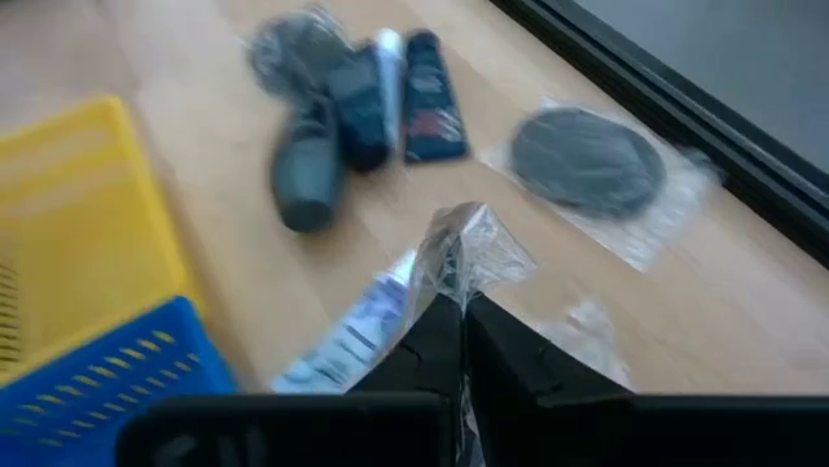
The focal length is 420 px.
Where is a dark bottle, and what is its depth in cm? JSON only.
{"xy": [306, 170], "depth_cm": 23.7}
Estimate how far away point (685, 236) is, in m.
0.250
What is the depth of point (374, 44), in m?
0.307
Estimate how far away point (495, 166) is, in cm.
28.3
